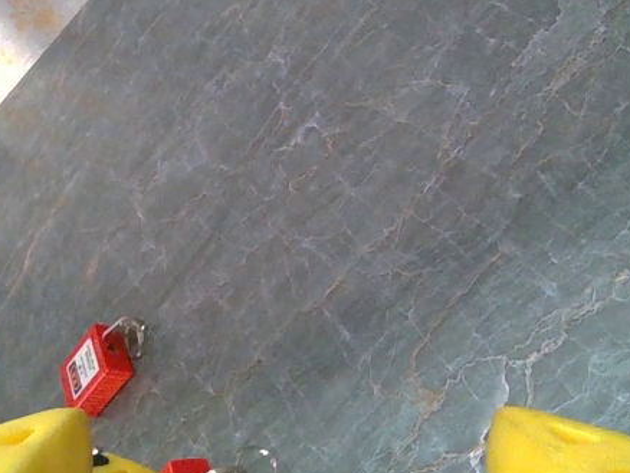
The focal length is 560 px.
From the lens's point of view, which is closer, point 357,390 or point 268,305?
point 357,390

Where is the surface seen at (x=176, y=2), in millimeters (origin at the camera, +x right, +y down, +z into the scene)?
(-117, -198, 464)

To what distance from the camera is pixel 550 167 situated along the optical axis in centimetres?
22.8

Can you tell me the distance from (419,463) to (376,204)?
117 millimetres

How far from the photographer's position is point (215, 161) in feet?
1.19

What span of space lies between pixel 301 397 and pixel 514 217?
126 millimetres

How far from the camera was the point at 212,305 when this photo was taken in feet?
1.06

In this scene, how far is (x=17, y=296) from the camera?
18.69 inches

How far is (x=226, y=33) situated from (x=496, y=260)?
27.0 cm

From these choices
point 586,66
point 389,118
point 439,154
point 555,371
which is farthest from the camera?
point 389,118

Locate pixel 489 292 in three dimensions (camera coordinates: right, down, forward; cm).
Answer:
(6.9, 2.2, 22.8)

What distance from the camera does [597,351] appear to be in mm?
199

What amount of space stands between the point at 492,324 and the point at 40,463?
183 mm

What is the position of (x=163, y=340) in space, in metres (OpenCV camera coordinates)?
(-0.093, 0.063, 0.340)

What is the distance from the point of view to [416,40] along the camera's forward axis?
0.29 metres

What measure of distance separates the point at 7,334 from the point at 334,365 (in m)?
0.34

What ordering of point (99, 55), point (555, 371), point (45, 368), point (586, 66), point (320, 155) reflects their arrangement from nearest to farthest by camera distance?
1. point (555, 371)
2. point (586, 66)
3. point (320, 155)
4. point (45, 368)
5. point (99, 55)

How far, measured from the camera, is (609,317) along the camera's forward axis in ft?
0.66

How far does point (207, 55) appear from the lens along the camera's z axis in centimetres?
40.8

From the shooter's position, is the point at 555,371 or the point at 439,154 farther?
the point at 439,154

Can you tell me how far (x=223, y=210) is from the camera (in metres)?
0.34

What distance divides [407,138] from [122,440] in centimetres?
24.1

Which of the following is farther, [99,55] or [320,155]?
[99,55]
